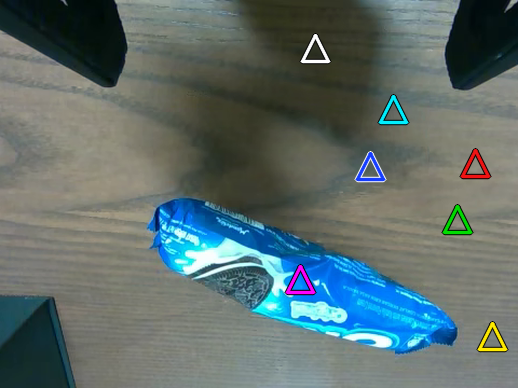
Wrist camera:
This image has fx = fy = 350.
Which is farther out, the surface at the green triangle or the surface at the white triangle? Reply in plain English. I'd go with the surface at the green triangle.
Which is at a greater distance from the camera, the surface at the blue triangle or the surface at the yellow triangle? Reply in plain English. Looks like the surface at the yellow triangle.
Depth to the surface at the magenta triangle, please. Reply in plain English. The surface at the magenta triangle sits about 192 millimetres away.
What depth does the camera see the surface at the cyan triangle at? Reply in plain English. Approximately 190 millimetres.
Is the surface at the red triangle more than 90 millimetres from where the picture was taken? Yes
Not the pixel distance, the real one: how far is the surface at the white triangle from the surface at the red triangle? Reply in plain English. They're about 115 millimetres apart.
